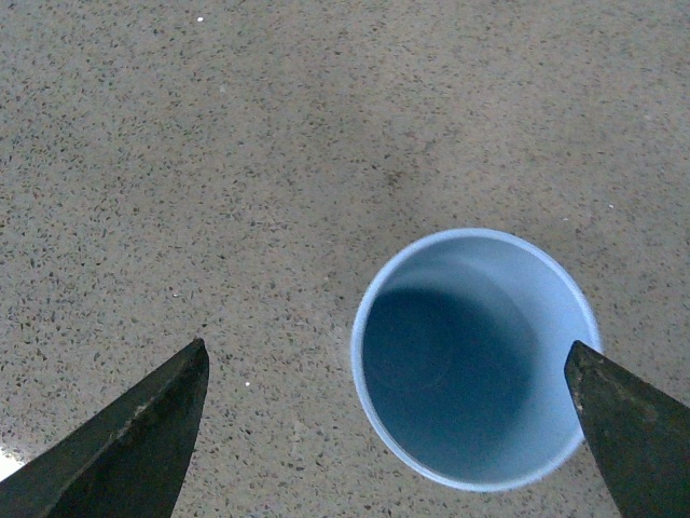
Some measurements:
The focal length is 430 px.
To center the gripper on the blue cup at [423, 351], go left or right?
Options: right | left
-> right
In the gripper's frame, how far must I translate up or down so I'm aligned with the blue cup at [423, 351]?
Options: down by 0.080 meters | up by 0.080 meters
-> down by 0.080 meters
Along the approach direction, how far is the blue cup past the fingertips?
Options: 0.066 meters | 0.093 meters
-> 0.093 meters
